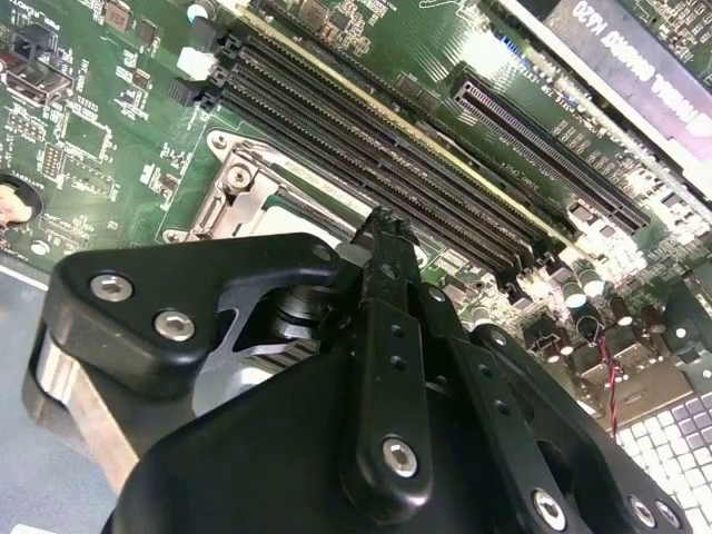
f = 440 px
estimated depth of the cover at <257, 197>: 171 millimeters
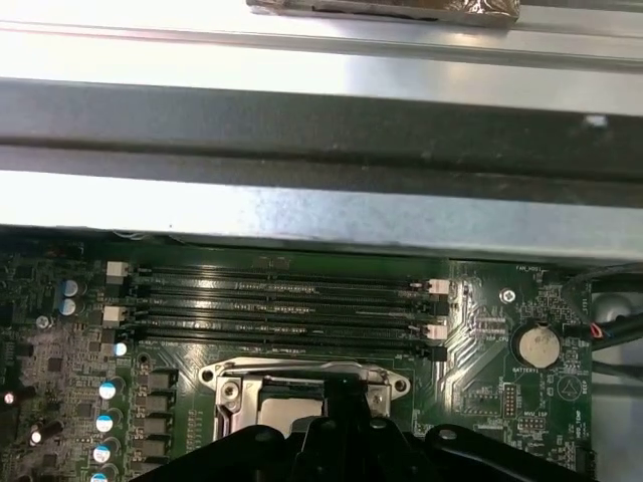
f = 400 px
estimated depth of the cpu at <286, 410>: 185 millimeters
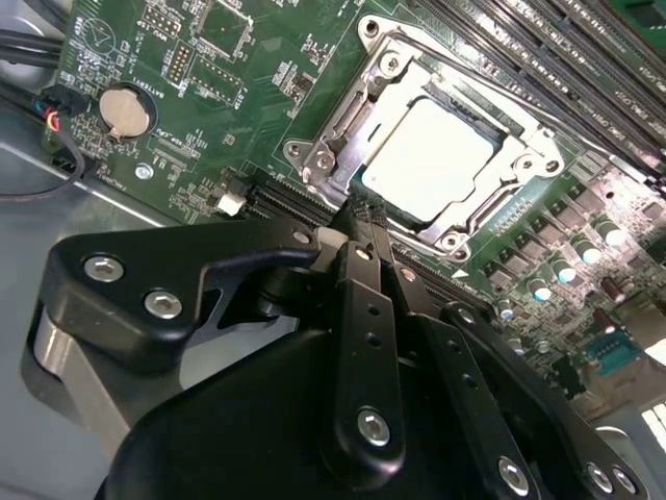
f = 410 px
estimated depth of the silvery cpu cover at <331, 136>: 166 millimeters
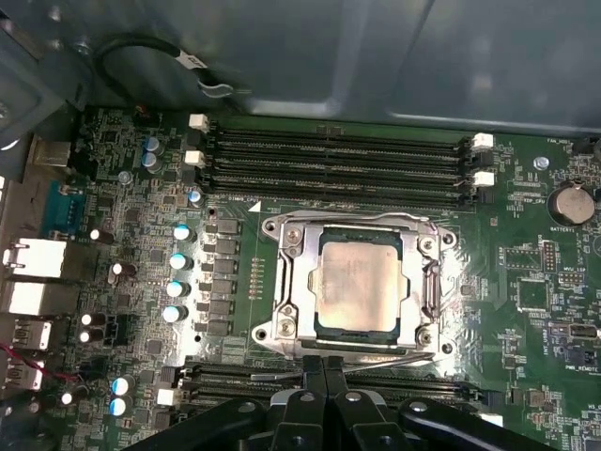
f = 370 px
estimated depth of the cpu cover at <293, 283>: 188 millimeters
